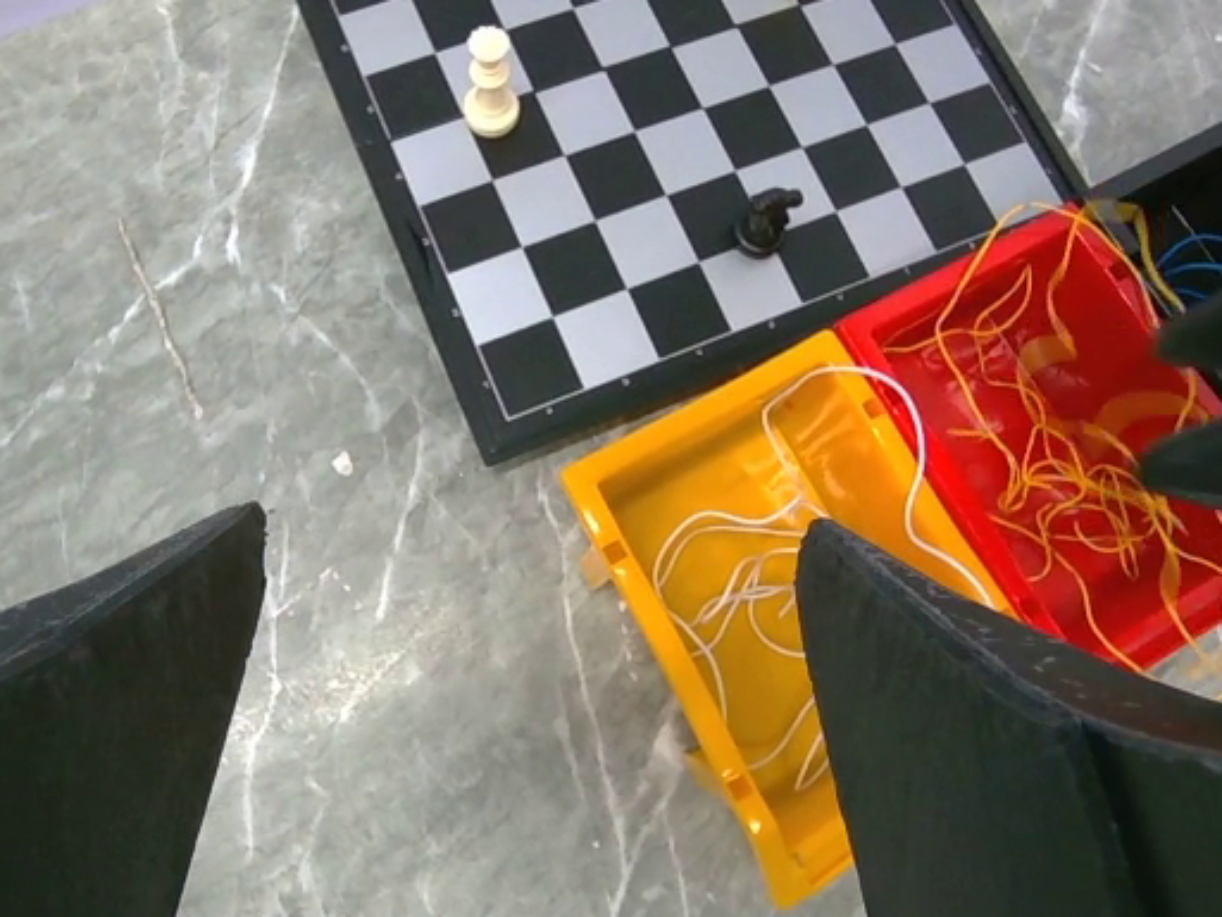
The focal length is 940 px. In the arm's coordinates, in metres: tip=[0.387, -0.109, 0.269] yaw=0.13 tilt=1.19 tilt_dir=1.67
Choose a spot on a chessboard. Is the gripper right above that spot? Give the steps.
Chessboard: pixel (582, 277)
Going straight down, the gripper lands at: (518, 645)
Error right in the image ≈ 0.025 m
Error up in the image ≈ 0.157 m
Image right, in the arm's axes = (cos(yaw), sin(yaw)) = (cos(0.13), sin(0.13)) = (0.992, 0.130)
Image up, in the arm's axes = (-sin(yaw), cos(yaw)) = (-0.130, 0.992)
Move = error right × image right + error up × image up = 0.025 × (0.992, 0.130) + 0.157 × (-0.130, 0.992) = (0.004, 0.159) m
Target = tip + move = (0.387, -0.109) + (0.004, 0.159) = (0.391, 0.050) m
Distance to move = √(0.004² + 0.159²) = 0.159 m
Lined up (within 0.02 m)? 0.159 ≥ 0.02, so no
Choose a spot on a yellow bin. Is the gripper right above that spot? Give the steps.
Yellow bin: pixel (832, 456)
Going straight down, the gripper lands at: (518, 645)
Error right in the image ≈ 0.127 m
Error up in the image ≈ 0.074 m
Image right, in the arm's axes = (cos(yaw), sin(yaw)) = (cos(0.13), sin(0.13)) = (0.992, 0.130)
Image up, in the arm's axes = (-sin(yaw), cos(yaw)) = (-0.130, 0.992)
Move = error right × image right + error up × image up = 0.127 × (0.992, 0.130) + 0.074 × (-0.130, 0.992) = (0.116, 0.090) m
Target = tip + move = (0.387, -0.109) + (0.116, 0.090) = (0.503, -0.019) m
Distance to move = √(0.116² + 0.090²) = 0.147 m
Lined up (within 0.02 m)? 0.147 ≥ 0.02, so no
